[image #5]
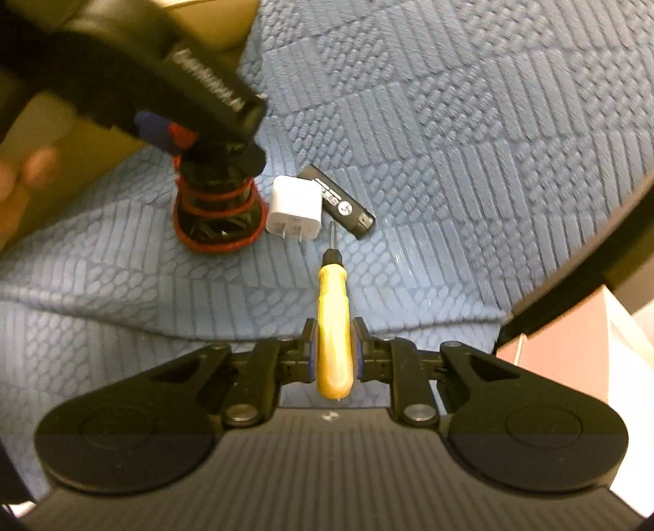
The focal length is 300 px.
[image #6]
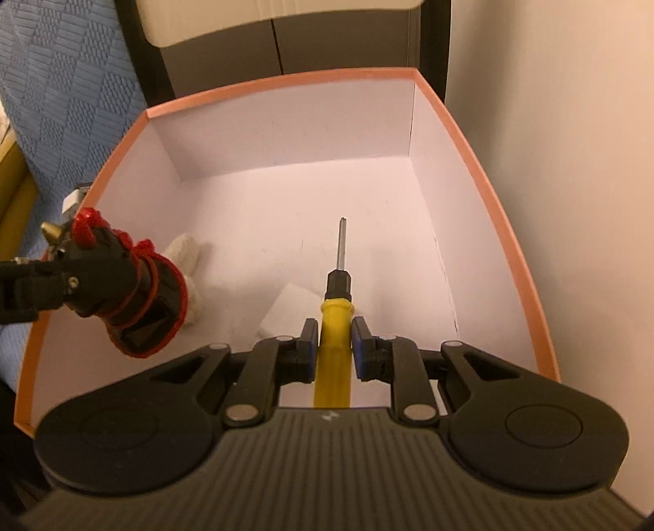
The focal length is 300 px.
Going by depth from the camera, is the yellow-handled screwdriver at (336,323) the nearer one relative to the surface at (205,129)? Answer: yes
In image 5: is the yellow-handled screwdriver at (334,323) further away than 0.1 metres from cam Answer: yes
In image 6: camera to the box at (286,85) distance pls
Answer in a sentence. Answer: As far as I can tell, the box at (286,85) is 0.266 metres from the camera.
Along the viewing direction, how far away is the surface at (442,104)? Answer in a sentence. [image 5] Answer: The z-distance from the camera to the surface at (442,104) is 0.227 metres.
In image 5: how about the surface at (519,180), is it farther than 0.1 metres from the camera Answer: yes
